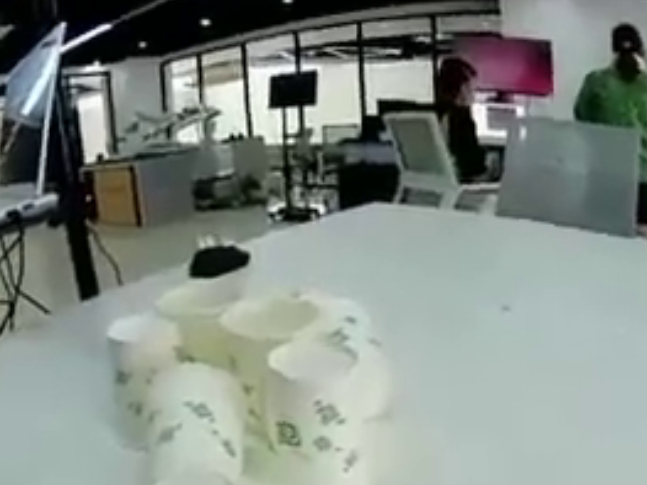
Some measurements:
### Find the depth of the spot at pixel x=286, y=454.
roughly 28.4 centimetres

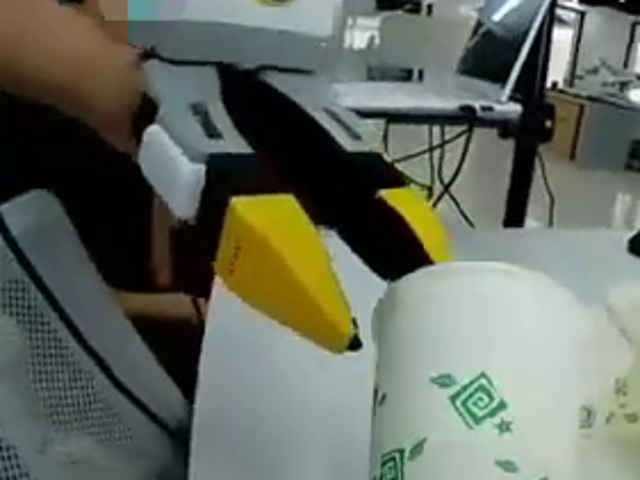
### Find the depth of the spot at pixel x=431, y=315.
roughly 11.4 centimetres

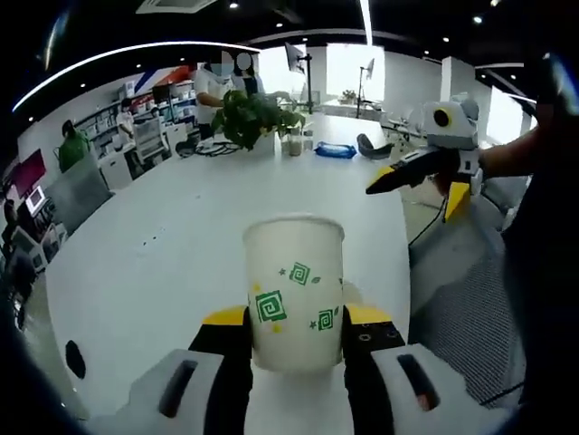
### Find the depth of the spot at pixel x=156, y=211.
roughly 50.7 centimetres

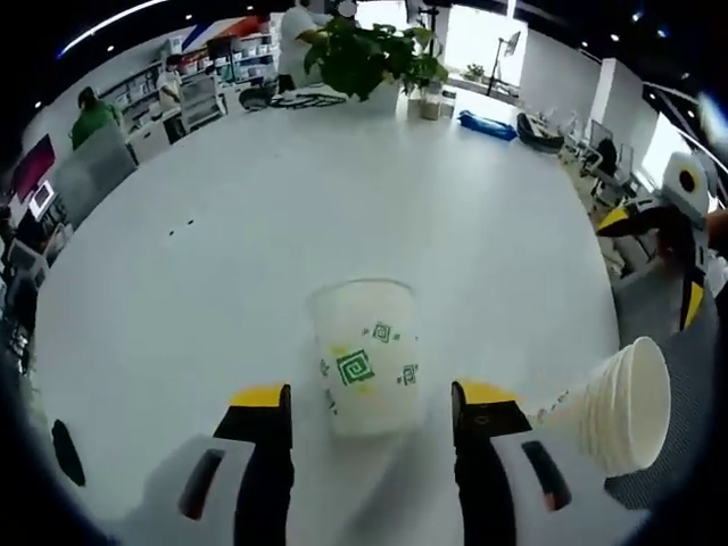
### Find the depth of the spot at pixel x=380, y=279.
roughly 21.8 centimetres

